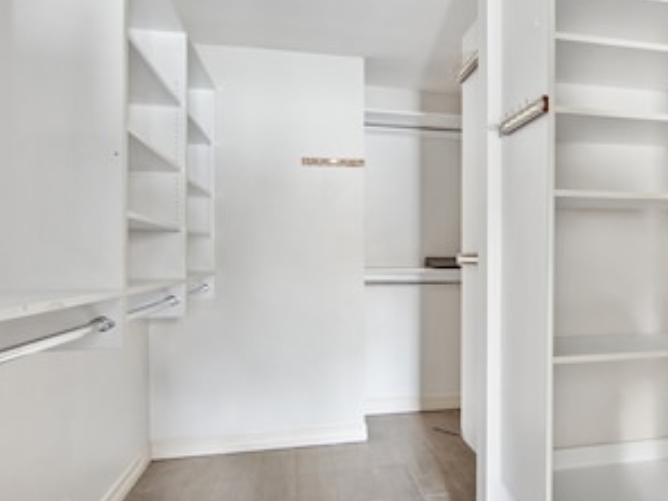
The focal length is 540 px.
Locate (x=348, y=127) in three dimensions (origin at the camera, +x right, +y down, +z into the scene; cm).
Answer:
(15, -77, 352)

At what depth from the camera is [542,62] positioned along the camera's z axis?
161 centimetres

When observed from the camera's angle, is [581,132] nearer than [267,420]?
Yes

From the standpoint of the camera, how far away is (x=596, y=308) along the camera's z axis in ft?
6.88

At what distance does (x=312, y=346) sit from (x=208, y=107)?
156cm

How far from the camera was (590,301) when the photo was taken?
2103mm

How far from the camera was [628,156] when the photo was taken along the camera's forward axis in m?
2.07

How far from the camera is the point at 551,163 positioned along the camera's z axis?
5.16 ft

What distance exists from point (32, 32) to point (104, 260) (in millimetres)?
598

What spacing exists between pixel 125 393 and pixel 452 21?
8.48ft

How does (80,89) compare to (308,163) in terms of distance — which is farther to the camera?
(308,163)

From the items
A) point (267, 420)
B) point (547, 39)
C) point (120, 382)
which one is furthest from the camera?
point (267, 420)

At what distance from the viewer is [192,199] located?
3.38 m

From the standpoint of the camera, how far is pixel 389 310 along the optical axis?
418cm

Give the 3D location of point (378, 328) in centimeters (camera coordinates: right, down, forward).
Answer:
(39, 60, 417)

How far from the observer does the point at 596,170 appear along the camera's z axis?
208cm

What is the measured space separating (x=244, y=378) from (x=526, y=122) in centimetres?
241

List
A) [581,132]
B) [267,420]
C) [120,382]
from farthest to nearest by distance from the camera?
[267,420]
[120,382]
[581,132]

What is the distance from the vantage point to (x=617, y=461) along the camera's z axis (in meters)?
2.05

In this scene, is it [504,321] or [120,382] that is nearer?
[504,321]

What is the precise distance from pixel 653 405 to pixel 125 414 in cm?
255

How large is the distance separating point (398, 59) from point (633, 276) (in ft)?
7.23

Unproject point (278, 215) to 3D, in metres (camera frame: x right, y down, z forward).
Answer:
(-0.28, -0.21, 3.53)
